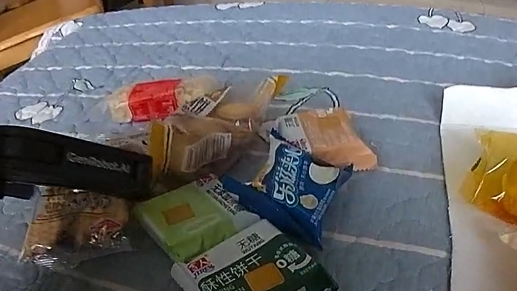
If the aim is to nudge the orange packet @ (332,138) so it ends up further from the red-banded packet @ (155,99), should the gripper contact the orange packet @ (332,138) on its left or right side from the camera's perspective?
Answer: left
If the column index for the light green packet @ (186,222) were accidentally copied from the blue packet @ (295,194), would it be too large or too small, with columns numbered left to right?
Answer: too large
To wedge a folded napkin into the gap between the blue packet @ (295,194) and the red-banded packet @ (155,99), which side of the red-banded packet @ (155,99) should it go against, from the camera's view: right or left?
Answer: right
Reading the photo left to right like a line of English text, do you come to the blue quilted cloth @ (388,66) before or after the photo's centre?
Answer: after
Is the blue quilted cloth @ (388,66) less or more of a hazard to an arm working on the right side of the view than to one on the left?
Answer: more
